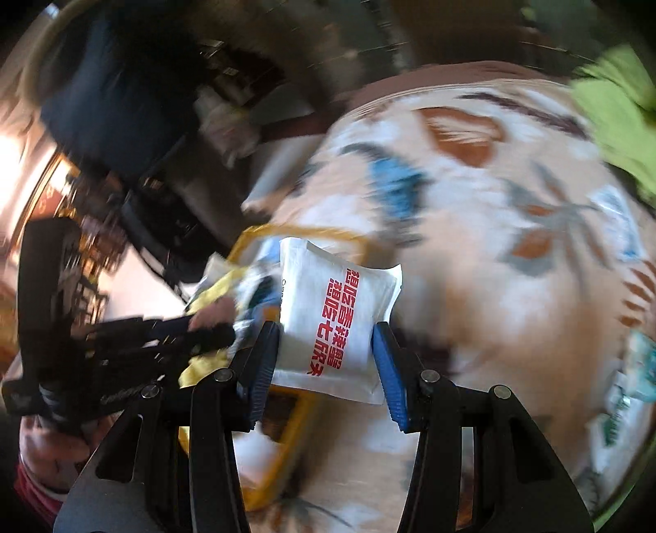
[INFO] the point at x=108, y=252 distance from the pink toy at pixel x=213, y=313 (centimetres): 342.2
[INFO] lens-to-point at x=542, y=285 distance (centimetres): 15.9
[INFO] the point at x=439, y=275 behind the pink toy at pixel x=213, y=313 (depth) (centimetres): 3.2
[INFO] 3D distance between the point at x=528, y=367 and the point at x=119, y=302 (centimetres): 275.3
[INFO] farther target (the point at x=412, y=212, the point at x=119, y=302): point at x=119, y=302
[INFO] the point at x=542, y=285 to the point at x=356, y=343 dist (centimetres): 18.2
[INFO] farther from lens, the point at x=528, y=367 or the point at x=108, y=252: point at x=108, y=252
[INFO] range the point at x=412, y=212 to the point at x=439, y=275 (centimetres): 8.0
